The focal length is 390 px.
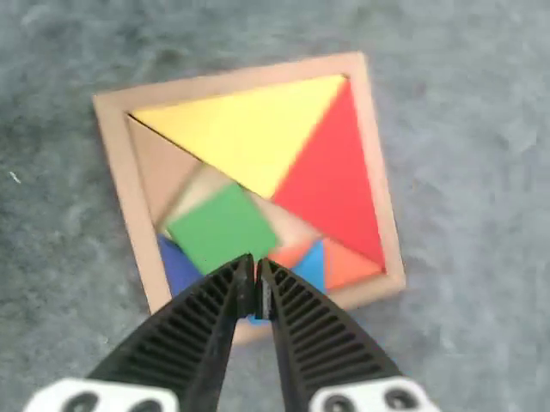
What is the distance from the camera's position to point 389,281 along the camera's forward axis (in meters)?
0.194

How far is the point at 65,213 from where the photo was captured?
16.2 centimetres

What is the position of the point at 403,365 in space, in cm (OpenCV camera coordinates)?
(6.4, 8.5, 20.8)

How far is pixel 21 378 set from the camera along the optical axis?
6.37 inches

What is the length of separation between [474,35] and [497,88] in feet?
0.102

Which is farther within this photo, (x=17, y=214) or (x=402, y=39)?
(x=402, y=39)

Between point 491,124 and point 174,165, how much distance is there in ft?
0.557

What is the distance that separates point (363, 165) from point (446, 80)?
0.069m

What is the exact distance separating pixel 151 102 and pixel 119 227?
5.5 cm

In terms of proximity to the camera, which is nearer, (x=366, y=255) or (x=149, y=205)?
(x=149, y=205)

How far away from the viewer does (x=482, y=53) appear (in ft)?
0.685

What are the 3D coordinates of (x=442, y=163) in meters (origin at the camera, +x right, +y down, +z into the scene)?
(0.084, -0.023, 0.207)

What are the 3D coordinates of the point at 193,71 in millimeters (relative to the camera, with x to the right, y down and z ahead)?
(-40, -59, 171)

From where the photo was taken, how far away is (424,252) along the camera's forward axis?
20.7cm

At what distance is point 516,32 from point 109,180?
22.5 centimetres

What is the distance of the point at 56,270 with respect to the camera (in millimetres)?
162

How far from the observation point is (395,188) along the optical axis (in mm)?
201

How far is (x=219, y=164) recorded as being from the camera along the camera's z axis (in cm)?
16.8

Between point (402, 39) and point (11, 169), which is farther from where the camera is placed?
point (402, 39)

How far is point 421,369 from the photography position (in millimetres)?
211

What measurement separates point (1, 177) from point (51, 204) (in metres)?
0.021
